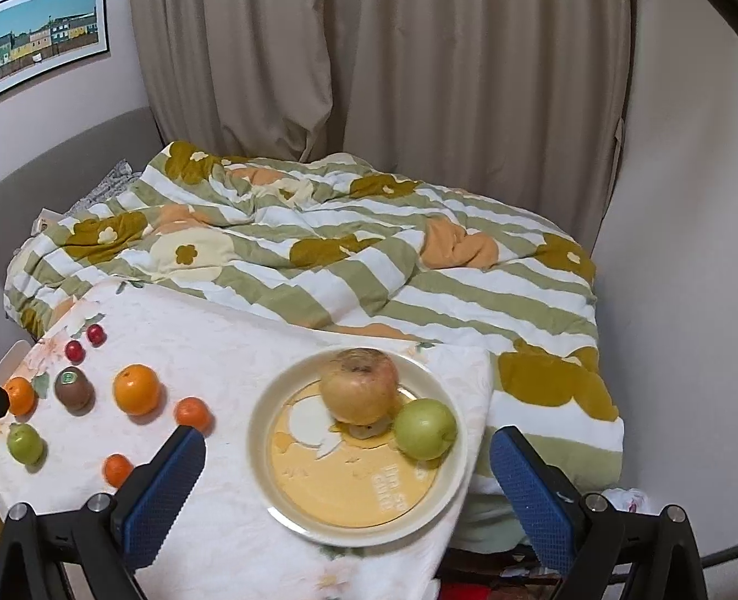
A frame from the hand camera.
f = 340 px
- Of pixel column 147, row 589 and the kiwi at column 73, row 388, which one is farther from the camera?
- the kiwi at column 73, row 388
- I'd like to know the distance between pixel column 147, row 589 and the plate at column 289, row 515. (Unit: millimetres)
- 163 mm
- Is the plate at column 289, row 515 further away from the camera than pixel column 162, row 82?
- no
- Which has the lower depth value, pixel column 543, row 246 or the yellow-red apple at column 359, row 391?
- the yellow-red apple at column 359, row 391
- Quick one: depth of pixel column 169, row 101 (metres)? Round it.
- 1.29 m
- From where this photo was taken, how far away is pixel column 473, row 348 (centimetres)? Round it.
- 38 cm
